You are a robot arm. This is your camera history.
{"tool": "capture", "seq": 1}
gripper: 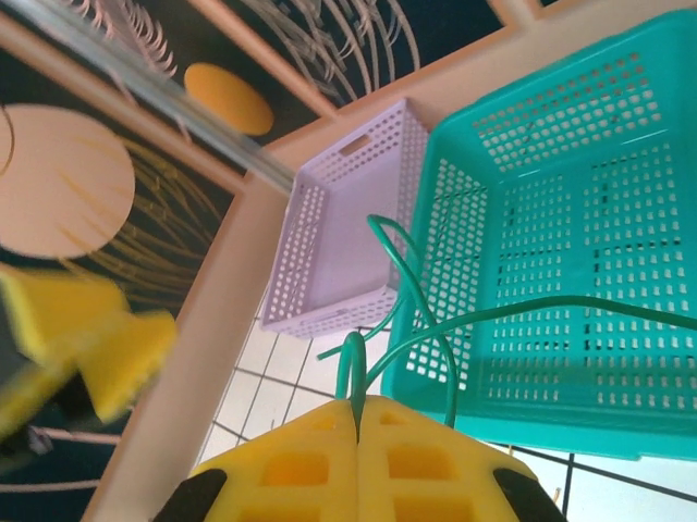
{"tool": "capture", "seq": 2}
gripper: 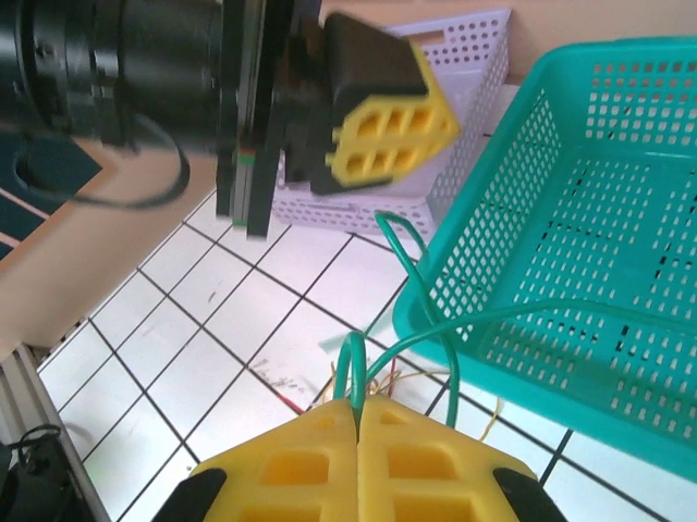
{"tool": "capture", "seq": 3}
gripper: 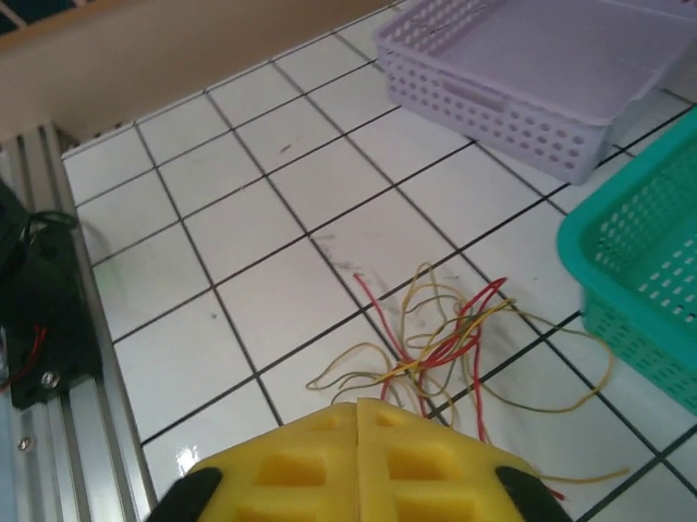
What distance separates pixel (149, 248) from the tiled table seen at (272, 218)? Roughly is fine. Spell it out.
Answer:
Five inches
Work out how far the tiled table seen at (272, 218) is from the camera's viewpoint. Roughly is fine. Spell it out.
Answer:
Seventeen inches
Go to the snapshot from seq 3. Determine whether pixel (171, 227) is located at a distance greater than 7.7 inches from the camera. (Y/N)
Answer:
Y
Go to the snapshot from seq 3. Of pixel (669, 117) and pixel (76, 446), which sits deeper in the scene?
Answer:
Pixel (669, 117)
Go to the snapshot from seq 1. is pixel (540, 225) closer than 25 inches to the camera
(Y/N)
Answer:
Y
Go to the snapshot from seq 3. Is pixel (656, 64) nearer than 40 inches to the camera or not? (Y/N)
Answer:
Y
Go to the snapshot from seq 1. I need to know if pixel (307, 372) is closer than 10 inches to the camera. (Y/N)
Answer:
N
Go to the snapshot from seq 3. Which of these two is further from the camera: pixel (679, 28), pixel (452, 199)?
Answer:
Pixel (679, 28)
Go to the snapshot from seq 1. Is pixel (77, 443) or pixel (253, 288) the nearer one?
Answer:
Pixel (77, 443)
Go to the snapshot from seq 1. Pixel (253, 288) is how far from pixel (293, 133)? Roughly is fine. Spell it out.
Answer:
Thirteen inches
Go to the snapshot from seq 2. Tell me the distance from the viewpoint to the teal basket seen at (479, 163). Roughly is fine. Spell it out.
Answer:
Fifteen inches
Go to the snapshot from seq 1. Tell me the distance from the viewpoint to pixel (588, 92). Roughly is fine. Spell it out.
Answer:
Sixteen inches
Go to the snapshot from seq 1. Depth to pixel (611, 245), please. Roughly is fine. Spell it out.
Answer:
Sixteen inches
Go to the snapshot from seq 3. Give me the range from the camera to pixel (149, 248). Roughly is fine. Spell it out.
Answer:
Seventeen inches
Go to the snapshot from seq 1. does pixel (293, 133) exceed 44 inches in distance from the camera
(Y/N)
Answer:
N
